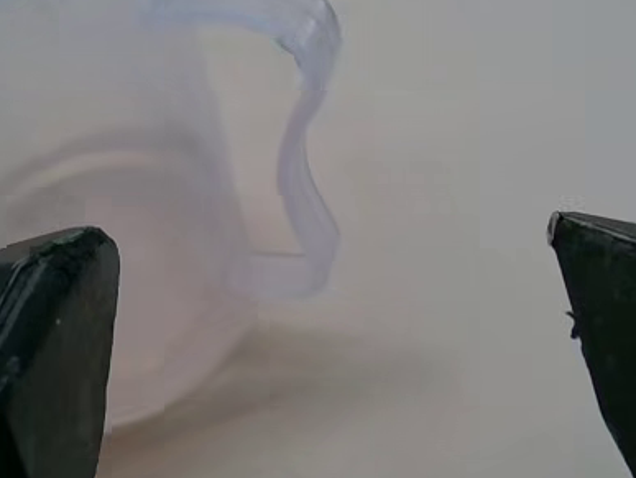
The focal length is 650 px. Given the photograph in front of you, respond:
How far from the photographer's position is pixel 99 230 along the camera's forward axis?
90 millimetres

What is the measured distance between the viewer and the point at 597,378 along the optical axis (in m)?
0.088

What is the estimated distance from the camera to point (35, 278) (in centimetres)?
6.7

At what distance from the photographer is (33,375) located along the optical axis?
0.193 feet

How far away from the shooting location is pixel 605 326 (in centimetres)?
8.6

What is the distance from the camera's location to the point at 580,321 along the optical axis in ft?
0.306
